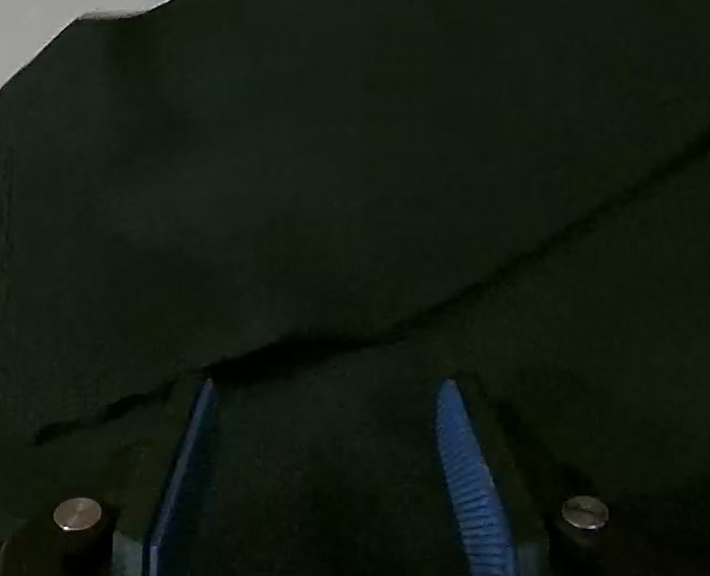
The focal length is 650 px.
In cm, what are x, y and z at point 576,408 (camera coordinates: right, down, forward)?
(4.5, 2.5, 12.7)

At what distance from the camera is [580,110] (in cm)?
13.8

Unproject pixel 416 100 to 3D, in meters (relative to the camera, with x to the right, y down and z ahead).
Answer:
(0.016, -0.048, 0.163)

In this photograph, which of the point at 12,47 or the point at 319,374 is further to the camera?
the point at 12,47

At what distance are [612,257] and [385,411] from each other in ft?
0.20

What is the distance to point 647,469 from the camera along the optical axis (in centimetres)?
11.5

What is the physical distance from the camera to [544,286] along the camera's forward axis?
0.453 feet

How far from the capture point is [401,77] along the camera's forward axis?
0.550ft

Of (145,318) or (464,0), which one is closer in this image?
(464,0)

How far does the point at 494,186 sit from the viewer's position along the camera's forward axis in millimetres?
146

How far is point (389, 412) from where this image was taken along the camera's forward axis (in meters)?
0.15

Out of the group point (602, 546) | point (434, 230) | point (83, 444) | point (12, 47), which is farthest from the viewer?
point (12, 47)

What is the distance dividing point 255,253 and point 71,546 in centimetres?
11.5

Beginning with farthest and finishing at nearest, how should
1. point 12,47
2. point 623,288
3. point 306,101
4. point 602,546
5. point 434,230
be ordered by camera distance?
point 12,47
point 306,101
point 434,230
point 623,288
point 602,546

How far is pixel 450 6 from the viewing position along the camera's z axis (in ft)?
0.54

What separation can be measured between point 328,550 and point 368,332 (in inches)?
2.14

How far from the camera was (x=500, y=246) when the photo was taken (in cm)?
14.3

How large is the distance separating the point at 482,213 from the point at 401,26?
63 millimetres

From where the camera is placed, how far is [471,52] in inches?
6.19

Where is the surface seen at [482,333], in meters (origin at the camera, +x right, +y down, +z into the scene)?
(0.028, 0.010, 0.143)

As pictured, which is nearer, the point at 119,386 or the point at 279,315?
the point at 279,315

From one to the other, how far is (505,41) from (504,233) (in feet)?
0.17

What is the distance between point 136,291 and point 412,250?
98mm
